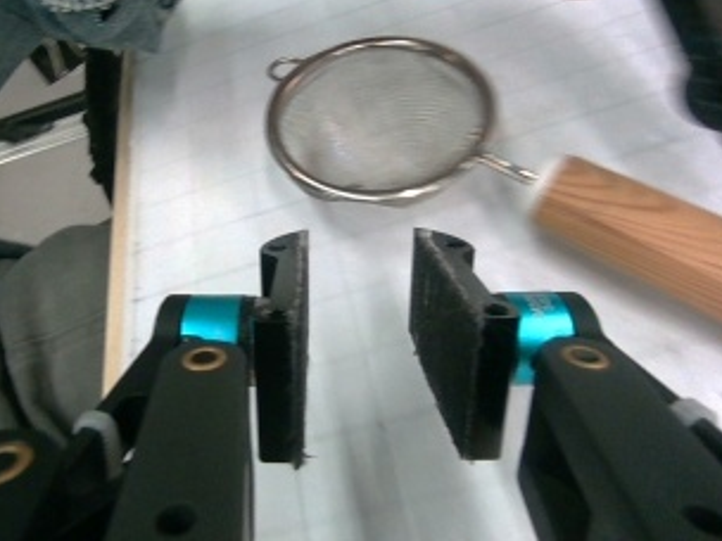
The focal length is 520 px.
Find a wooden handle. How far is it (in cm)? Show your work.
Position in the image: (716, 262)
Edge pixels: (670, 293), (709, 215)
Size in the image = √((709 - 670)² + (293 - 215)²) = 87 px
Physical size ≈ 1.9 cm
Depth = focal length · physical size / size in the image = 520 · 1.9 / 87 = 11.4 cm
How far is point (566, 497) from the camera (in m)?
0.06
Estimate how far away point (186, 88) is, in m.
0.23
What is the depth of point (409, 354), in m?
0.14
